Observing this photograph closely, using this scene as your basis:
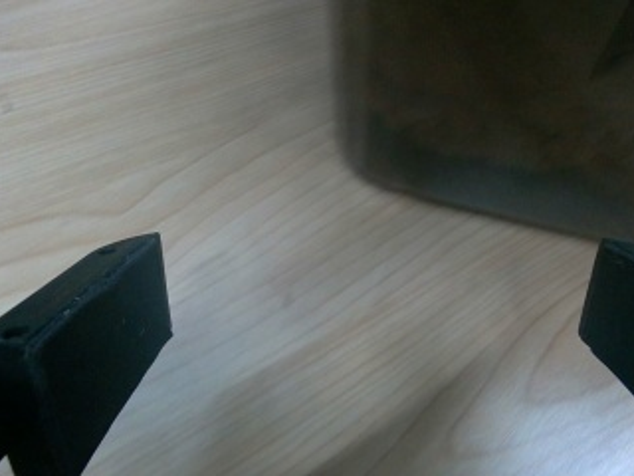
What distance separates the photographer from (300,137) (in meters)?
0.17

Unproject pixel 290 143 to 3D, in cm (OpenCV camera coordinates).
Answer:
(-1.0, -3.7, 16.8)

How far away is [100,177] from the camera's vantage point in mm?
159

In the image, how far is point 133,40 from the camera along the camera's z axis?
0.654 feet

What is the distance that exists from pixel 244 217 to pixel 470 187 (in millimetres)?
81

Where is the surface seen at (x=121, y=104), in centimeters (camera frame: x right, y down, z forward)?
(-7.9, -5.5, 17.8)

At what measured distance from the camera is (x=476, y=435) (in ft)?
0.38

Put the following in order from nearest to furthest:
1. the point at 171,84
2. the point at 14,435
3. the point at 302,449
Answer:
the point at 14,435 < the point at 302,449 < the point at 171,84

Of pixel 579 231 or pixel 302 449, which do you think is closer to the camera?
pixel 302 449

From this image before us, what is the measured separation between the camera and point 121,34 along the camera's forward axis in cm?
20.2

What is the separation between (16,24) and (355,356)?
0.711 ft

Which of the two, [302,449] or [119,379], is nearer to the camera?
[119,379]

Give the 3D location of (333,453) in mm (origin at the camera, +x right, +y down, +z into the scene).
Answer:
(5, 58, 115)

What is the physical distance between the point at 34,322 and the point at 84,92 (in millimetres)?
154

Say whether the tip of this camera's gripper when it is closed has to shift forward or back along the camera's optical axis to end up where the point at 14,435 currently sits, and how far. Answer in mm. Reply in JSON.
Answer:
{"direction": "back", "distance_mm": 54}

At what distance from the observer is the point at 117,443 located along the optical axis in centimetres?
11.7

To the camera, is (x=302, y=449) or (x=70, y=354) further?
(x=302, y=449)

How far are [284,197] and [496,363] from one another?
0.09 meters

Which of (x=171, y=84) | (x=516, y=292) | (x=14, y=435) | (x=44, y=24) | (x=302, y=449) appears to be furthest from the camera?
(x=44, y=24)

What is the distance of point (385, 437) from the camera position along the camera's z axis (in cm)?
11.7

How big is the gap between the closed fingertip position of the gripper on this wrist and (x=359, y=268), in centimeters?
2.9

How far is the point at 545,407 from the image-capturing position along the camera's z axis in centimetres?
12.1

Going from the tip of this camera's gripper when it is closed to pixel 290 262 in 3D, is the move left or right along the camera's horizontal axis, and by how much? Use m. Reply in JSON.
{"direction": "left", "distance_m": 0.023}

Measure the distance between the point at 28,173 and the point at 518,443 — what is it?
7.28 inches

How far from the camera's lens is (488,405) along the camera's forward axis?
0.397 feet

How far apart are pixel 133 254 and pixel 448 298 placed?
0.318ft

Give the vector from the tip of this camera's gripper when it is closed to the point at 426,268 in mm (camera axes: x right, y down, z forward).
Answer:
(22, 3, 29)
